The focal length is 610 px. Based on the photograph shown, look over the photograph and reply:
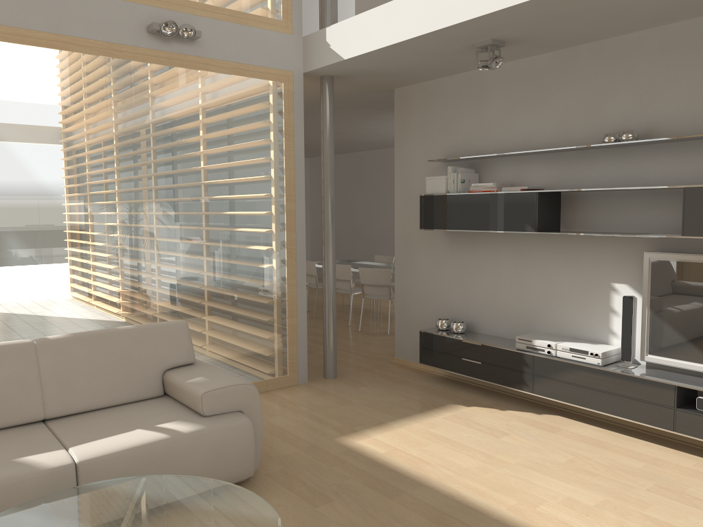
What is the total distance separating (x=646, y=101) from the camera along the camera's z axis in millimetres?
4037

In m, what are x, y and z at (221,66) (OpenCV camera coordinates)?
(-1.01, -1.53, 4.73)

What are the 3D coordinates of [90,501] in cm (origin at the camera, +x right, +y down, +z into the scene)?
(-105, 96, 245)

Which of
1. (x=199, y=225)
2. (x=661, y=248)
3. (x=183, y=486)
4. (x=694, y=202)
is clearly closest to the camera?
(x=183, y=486)

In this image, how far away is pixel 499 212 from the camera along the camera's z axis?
15.3ft

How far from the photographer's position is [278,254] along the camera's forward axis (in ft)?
16.9

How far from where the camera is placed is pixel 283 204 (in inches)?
203

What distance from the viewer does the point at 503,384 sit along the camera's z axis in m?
4.73

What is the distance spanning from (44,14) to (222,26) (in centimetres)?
127

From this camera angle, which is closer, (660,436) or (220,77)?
(660,436)

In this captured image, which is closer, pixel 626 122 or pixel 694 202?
pixel 694 202

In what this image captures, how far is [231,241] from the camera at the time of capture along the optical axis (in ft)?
16.0

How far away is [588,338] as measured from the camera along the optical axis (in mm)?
4469

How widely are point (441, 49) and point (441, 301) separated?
88.3 inches

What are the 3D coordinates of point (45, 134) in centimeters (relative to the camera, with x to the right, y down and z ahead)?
(-201, -85, 400)

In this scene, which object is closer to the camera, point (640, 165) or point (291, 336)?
point (640, 165)

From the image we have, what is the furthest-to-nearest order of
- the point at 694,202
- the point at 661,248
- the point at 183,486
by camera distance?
the point at 661,248 → the point at 694,202 → the point at 183,486

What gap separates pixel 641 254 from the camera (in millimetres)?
4125

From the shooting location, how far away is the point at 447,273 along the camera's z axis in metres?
5.52

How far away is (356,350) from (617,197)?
3333 mm

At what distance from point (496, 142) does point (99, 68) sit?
10.0 ft

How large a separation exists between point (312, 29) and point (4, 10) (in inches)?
215

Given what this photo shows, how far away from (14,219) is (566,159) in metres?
3.85
